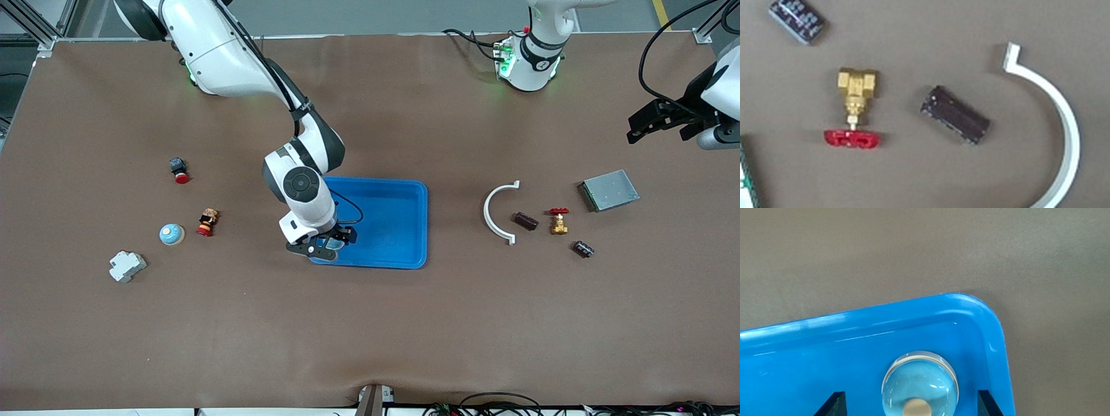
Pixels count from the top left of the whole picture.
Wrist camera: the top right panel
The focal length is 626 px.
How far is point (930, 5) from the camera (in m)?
0.587
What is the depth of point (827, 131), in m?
0.574
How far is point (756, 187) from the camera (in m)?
0.626
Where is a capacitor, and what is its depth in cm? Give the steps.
Location: (954, 115)
Opposite edges: (926, 94), (985, 137)
Apparent span = √((985 - 926)² + (137 - 94)²) = 73 px
True span ≈ 6.7 cm
Depth = focal length · true span / apparent span = 626 · 6.7 / 73 = 57.5 cm
